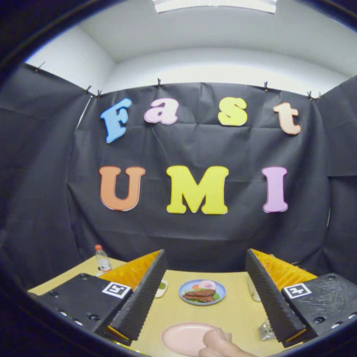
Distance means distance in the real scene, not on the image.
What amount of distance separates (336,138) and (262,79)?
748mm

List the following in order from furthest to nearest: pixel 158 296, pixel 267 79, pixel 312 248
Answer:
pixel 267 79, pixel 312 248, pixel 158 296

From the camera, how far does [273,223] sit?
0.759 metres

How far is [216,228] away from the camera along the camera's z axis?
80.4 cm

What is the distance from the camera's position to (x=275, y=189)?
775 millimetres

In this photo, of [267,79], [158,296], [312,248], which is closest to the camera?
[158,296]

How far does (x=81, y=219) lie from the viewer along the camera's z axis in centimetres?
90.0

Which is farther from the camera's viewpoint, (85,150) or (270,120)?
(85,150)

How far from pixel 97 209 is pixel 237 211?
33.39 inches

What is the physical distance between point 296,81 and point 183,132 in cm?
110.1

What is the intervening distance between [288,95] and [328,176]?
744 mm

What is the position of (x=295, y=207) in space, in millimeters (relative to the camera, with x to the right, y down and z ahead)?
(672, 194, 738)

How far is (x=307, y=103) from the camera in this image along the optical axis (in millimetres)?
751

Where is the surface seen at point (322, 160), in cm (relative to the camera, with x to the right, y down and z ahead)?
(87.1, -14.1, 67.9)

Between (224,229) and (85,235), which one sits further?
(85,235)

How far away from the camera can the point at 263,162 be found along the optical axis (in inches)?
32.06

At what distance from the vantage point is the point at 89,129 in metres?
1.000

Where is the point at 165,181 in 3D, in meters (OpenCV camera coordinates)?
(-0.077, 0.020, 0.886)

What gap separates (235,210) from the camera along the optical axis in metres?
0.806

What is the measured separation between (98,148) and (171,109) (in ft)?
1.835

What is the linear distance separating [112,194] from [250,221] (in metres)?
0.816

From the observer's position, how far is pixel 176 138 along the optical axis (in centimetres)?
90.5

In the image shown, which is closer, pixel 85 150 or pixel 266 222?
pixel 266 222
